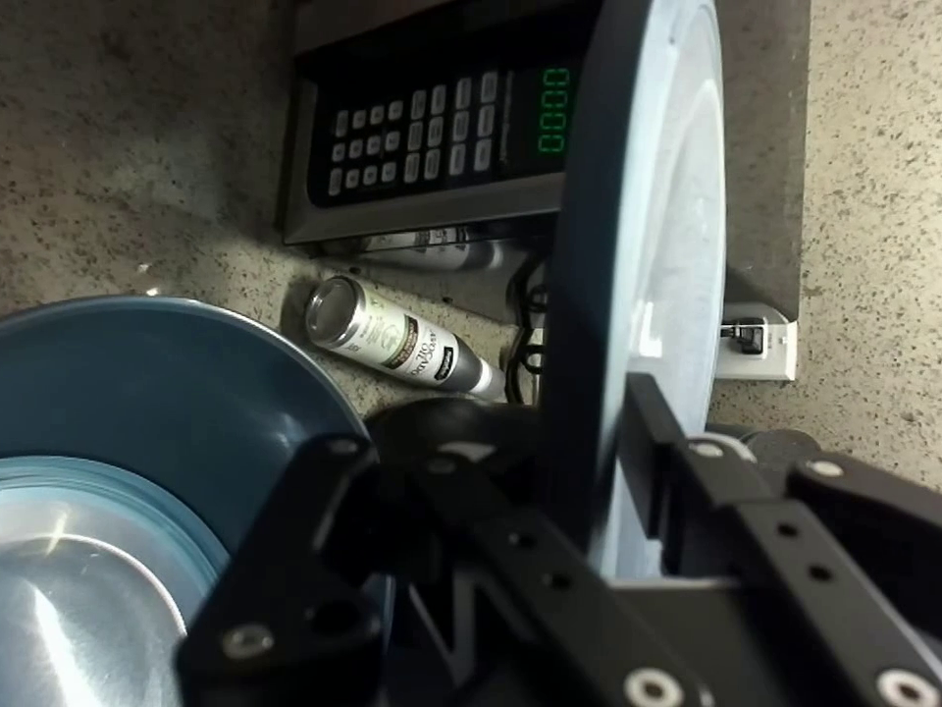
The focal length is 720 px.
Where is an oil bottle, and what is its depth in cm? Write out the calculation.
Location: (405, 338)
Edges: (394, 376), (418, 316)
Size in the image = √((418 − 394)² + (376 − 316)²) = 65 px
Physical size ≈ 4.8 cm
Distance = focal length × physical size / size in the image = 720 × 4.8 / 65 = 53.2 cm
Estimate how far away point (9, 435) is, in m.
0.322
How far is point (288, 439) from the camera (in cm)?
39.6
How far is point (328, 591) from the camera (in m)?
0.092
